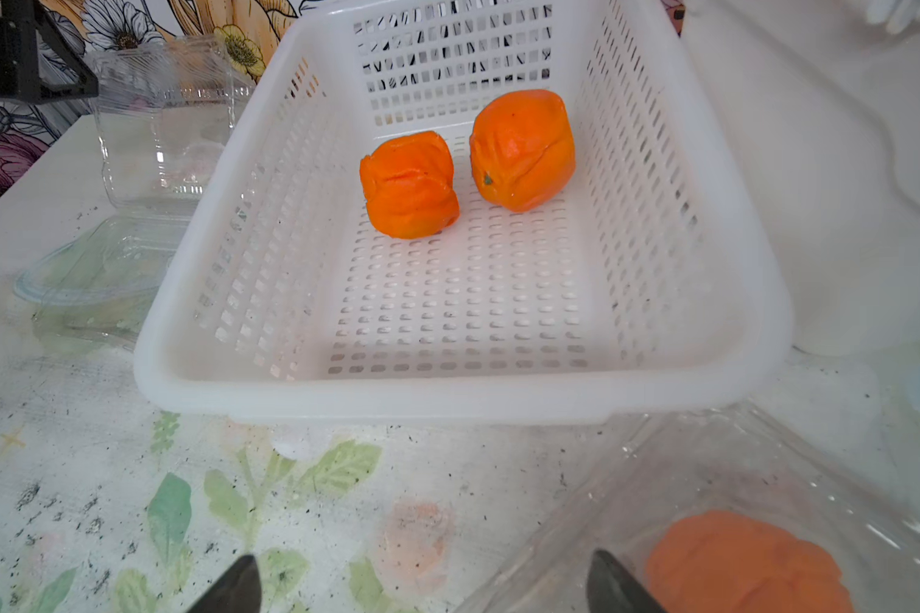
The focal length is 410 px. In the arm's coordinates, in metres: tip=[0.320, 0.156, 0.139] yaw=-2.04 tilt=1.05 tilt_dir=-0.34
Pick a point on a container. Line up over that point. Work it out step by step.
Container: pixel (583, 309)
Going straight down, the gripper lands at: (479, 596)
Gap right in the picture ≈ 0.079 m
Gap up in the picture ≈ 0.151 m
Picture right, in the arm's axes = (cos(yaw), sin(yaw)) = (cos(-2.04), sin(-2.04)) = (-0.452, -0.892)
Picture up, in the arm's axes = (-sin(yaw), cos(yaw)) = (0.892, -0.452)
Move = gap right × picture right + gap up × picture up = 0.079 × (-0.452, -0.892) + 0.151 × (0.892, -0.452) = (0.099, -0.139) m
Target = tip + move = (0.320, 0.156) + (0.099, -0.139) = (0.419, 0.017) m
Length of the move = √(0.099² + (-0.139)²) = 0.171 m
Lined up before moving (within 0.02 m)? 0.171 ≥ 0.02, so no
